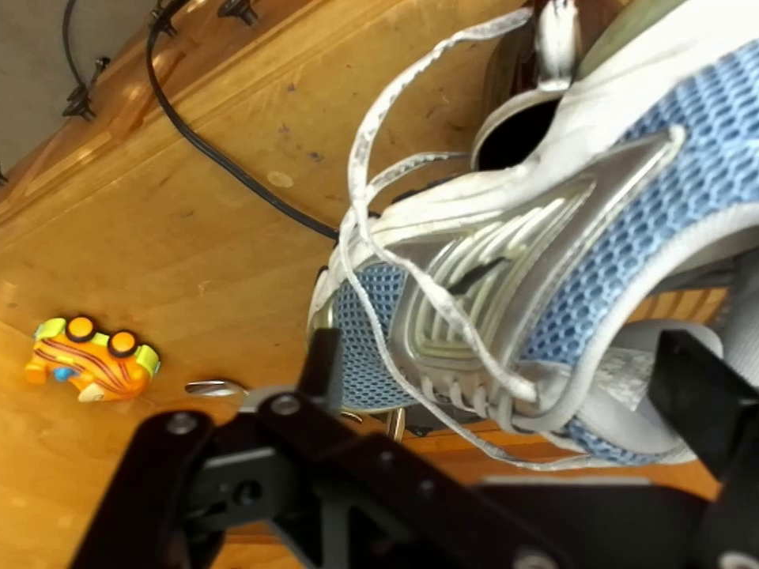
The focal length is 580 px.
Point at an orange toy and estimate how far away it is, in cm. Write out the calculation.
Location: (90, 362)
Edges: (79, 400), (104, 332)
Size in the image = sqrt((104 - 79)**2 + (400 - 332)**2) = 72 px
True size ~ 7.6 cm
Depth = focal length * true size / size in the image = 580 * 7.6 / 72 = 61.2 cm
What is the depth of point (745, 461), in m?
0.092
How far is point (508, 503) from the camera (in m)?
0.087
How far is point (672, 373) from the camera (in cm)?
15.0
